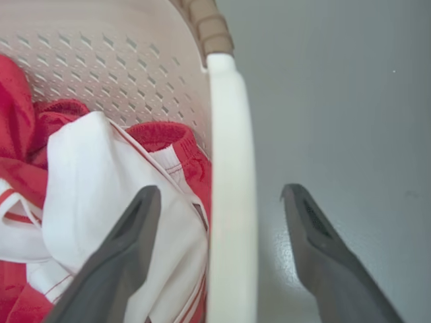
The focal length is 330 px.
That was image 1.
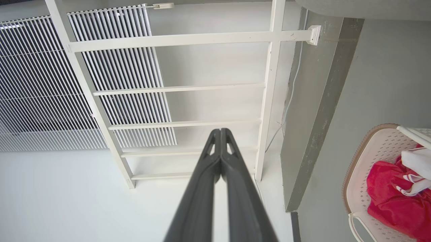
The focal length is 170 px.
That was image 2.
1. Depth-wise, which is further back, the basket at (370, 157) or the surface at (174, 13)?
the surface at (174, 13)
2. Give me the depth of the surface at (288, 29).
85.4 centimeters
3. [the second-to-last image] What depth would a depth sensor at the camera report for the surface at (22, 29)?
15.7 centimeters
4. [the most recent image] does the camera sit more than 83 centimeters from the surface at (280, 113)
yes
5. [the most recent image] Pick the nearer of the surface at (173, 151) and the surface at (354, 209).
the surface at (354, 209)
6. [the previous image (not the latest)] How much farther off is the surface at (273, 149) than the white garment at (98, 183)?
7.8 centimeters
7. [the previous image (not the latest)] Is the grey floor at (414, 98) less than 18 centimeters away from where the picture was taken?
no
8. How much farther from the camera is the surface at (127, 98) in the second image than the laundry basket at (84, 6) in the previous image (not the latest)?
70.1 centimeters
